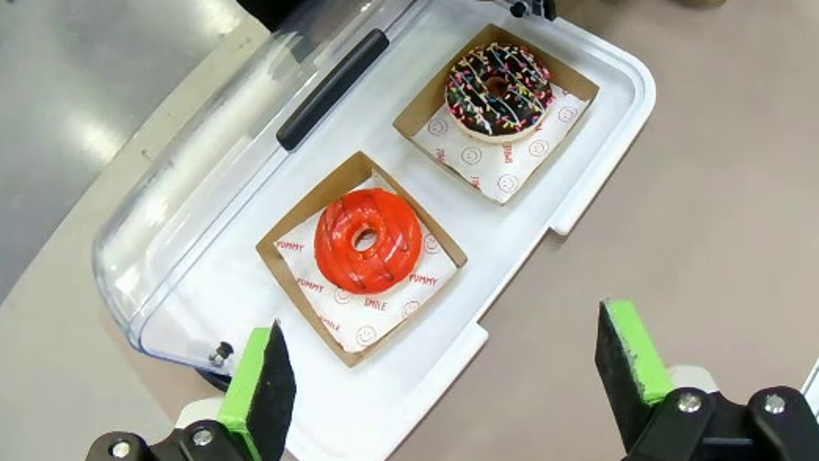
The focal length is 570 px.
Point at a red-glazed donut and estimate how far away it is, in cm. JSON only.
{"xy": [364, 270], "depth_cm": 44.9}
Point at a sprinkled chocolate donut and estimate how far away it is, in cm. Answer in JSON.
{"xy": [498, 93], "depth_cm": 49.6}
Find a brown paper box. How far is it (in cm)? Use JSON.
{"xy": [358, 168], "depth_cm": 49.9}
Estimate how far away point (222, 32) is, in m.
1.935
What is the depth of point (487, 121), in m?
0.491
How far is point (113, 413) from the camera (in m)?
1.375
